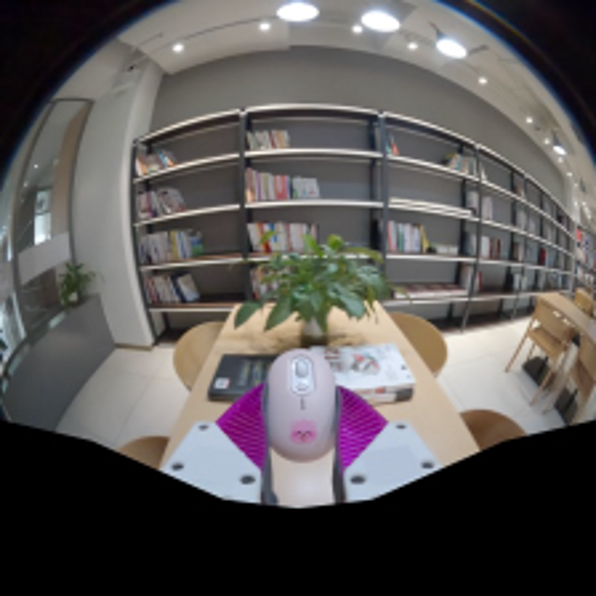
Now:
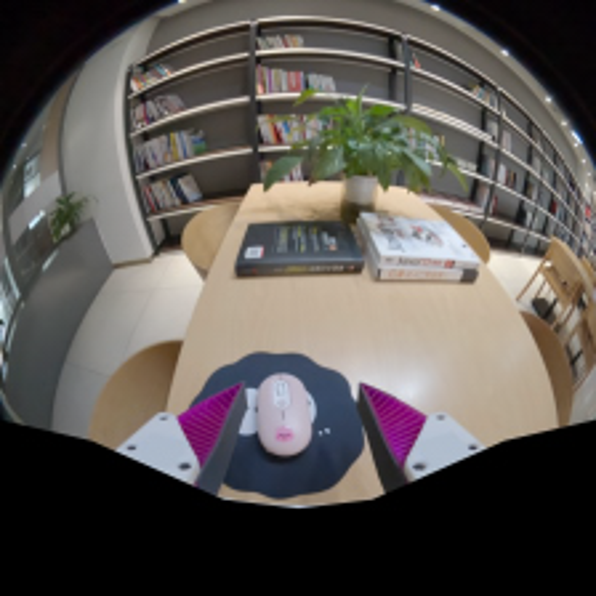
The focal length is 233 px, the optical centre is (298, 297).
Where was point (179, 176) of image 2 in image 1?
[179, 275]
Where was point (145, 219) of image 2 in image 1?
[146, 309]
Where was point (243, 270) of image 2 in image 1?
[213, 396]
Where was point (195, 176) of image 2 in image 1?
[193, 276]
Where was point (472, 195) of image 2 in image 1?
[456, 278]
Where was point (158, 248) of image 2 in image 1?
[158, 339]
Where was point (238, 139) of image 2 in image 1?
[231, 244]
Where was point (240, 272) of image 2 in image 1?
[212, 397]
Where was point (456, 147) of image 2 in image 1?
[437, 233]
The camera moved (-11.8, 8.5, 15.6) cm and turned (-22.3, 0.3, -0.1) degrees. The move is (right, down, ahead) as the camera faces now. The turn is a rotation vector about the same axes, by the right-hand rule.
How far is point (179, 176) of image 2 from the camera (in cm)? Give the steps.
In image 1: (179, 275)
Lens distortion: too large to triangulate
Depth by eye ≈ 167.0 cm
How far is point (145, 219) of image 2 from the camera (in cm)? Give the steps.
In image 1: (146, 309)
Lens distortion: too large to triangulate
Depth by eye ≈ 171.1 cm
